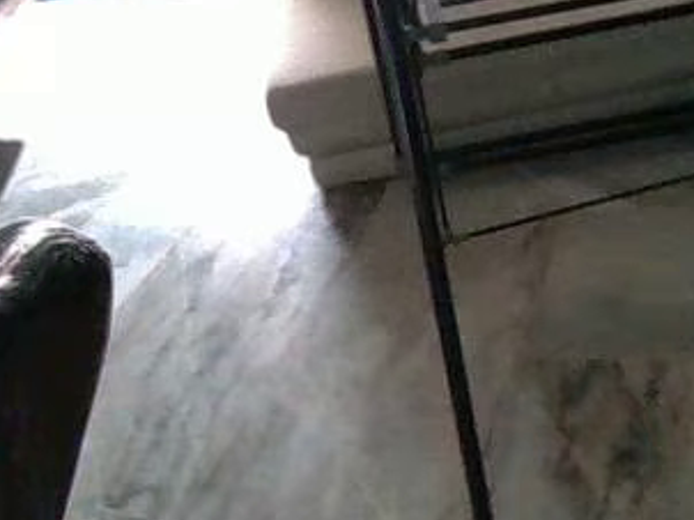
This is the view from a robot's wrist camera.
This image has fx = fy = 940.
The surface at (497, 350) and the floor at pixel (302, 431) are 0.258 meters apart.
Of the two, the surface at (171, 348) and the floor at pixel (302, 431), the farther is the surface at (171, 348).
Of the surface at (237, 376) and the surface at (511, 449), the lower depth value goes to the surface at (511, 449).
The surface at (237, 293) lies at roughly 1.376 meters from the camera.
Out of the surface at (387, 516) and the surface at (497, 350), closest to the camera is the surface at (387, 516).
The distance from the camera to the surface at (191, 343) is 1.309 meters.
